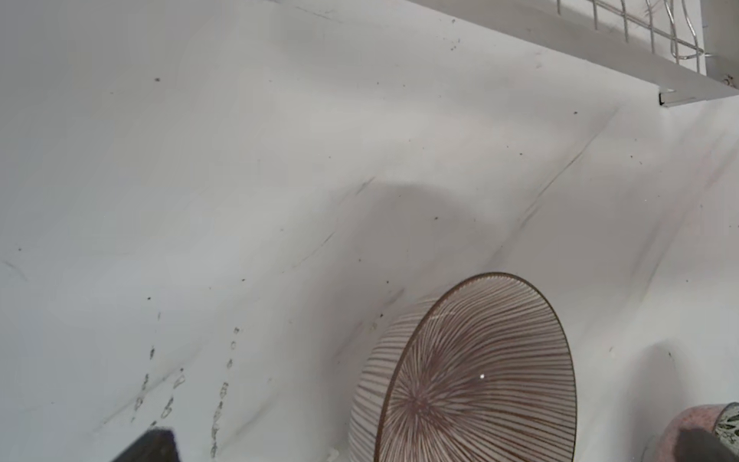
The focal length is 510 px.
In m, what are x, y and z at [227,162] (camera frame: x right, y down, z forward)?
(-0.054, -0.026, 0.206)

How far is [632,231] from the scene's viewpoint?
15.36 inches

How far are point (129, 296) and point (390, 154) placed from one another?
123 millimetres

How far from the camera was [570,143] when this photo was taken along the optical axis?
0.343m

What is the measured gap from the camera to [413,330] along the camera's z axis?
18.3 centimetres

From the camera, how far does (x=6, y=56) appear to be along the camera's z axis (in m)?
0.167

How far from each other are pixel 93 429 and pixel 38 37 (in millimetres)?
118

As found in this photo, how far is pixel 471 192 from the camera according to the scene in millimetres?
284

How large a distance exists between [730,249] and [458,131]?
1.361 feet

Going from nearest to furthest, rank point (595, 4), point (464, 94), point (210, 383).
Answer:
point (210, 383) → point (464, 94) → point (595, 4)

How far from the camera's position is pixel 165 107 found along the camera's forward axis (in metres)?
0.193

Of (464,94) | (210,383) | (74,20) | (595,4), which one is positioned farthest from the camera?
(595,4)

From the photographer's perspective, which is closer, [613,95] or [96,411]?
[96,411]

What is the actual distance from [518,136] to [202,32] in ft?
0.629

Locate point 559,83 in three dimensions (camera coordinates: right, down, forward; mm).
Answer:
(131, -95, 334)

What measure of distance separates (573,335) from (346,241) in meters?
0.188

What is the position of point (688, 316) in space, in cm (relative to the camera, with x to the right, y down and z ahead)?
(28.7, 7.1, 44.4)

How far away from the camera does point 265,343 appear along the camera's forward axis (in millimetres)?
217

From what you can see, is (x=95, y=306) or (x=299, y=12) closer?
(x=95, y=306)

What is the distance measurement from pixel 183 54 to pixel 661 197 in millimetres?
394

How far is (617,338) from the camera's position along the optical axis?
373 mm

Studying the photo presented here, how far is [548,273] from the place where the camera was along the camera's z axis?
1.069ft

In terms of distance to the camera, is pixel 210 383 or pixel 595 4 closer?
pixel 210 383
